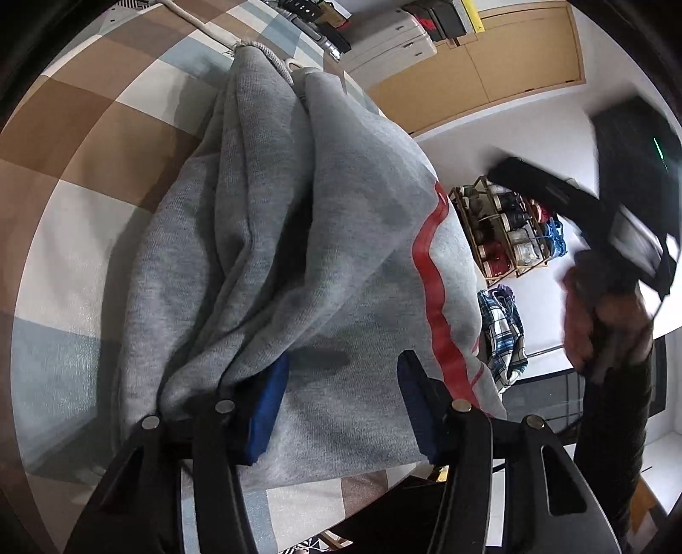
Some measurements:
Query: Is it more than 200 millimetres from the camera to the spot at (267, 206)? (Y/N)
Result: N
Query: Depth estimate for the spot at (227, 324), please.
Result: 89 millimetres
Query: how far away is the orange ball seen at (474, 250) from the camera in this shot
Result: orange ball not found
